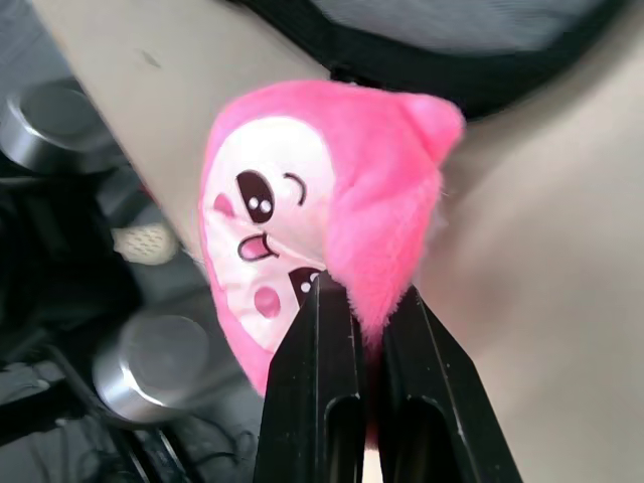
the spot at pixel <243, 183> depth value (mm): 111
farther object (the spot at pixel <570, 248> | the spot at pixel <388, 268>): spot at pixel <570, 248>
the spot at pixel <429, 376> distance to camera (mm): 60
farther item, the spot at pixel <626, 63> vs the spot at pixel <434, 363>: spot at pixel <626, 63>
depth to the spot at pixel <276, 370> (mm): 63
dist the spot at pixel <276, 370> to the spot at pixel <626, 63> (mm): 126
d(the spot at pixel <434, 363>, the spot at pixel <388, 268>) (mm): 18
